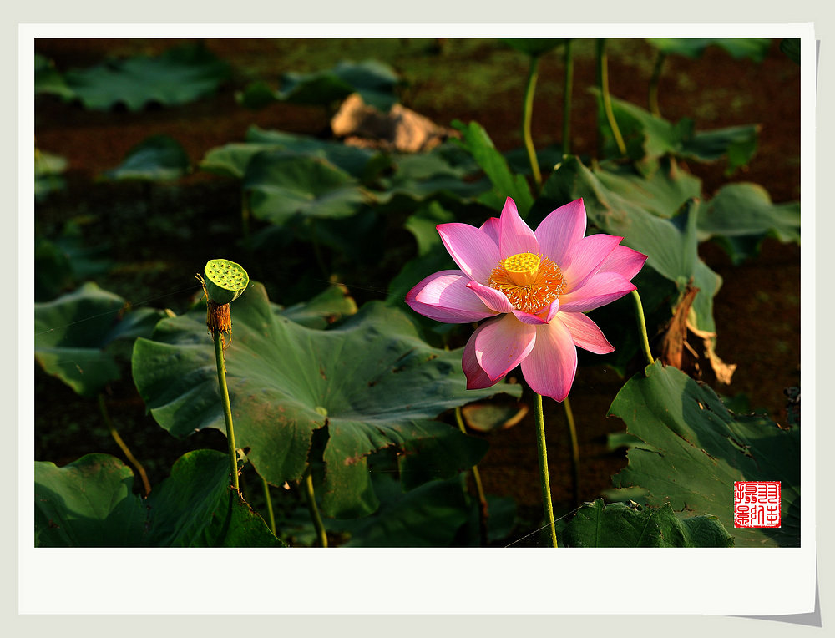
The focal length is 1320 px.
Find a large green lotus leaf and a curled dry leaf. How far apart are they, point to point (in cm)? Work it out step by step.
Large green lotus leaf: pixel (310, 392), depth ≈ 139.3 cm
Curled dry leaf: pixel (691, 343), depth ≈ 145.3 cm
Difference across the image ≈ 41.9 cm
Depth difference = 145.3 - 139.3 = 6.0 cm
Distance = √(difference across the image² + depth difference²) = √(41.9² + 6.0²) = 42.3 cm
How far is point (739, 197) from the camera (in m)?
1.938
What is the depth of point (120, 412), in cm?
161.4
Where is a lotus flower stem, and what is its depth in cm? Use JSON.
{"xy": [225, 407], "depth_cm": 121.8}
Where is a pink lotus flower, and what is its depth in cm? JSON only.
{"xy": [528, 294], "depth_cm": 118.0}
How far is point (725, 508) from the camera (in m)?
1.291
